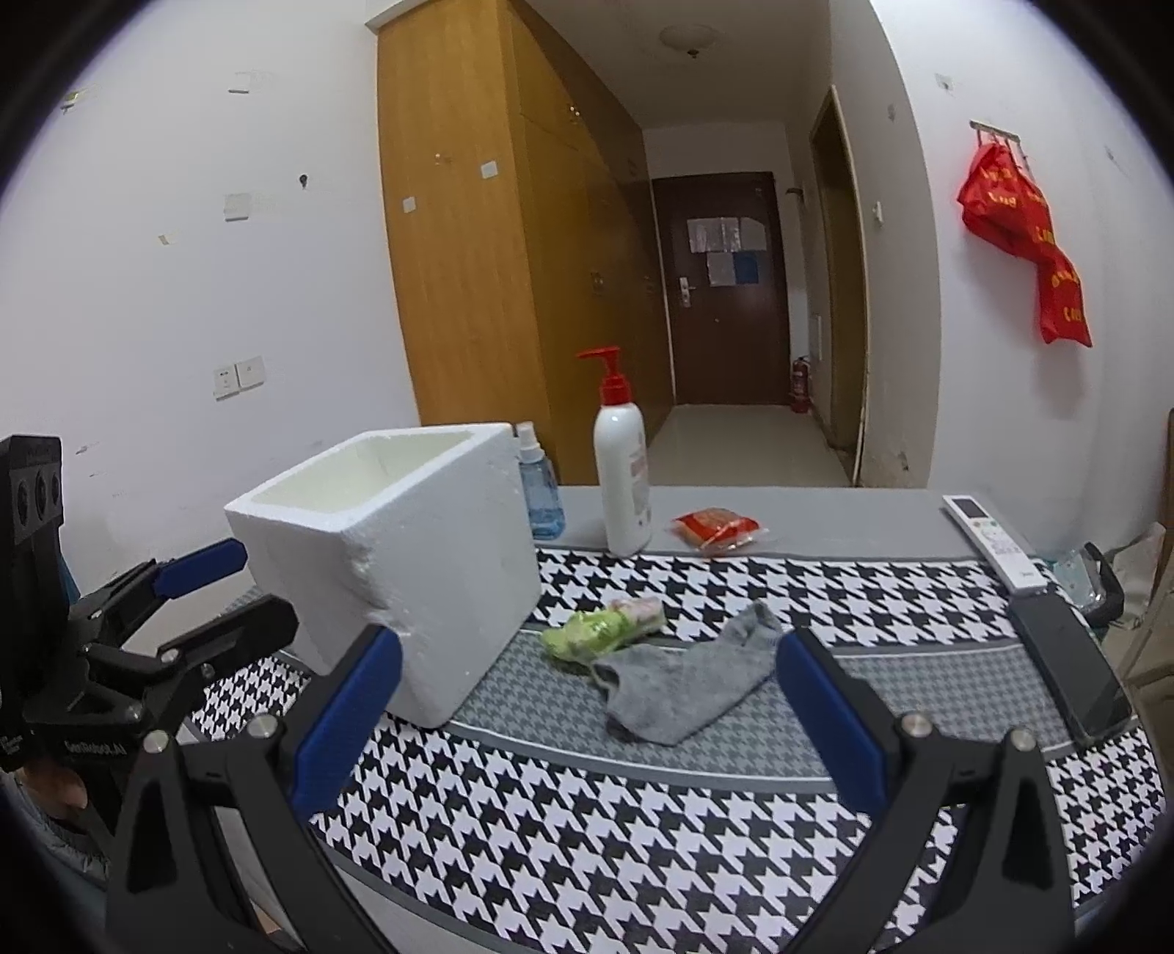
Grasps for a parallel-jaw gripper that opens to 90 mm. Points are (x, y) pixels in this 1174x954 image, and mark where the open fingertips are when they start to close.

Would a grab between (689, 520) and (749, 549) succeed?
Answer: Yes

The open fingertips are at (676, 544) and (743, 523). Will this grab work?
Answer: No

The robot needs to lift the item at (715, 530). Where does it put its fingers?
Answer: [[692, 556], [770, 534]]

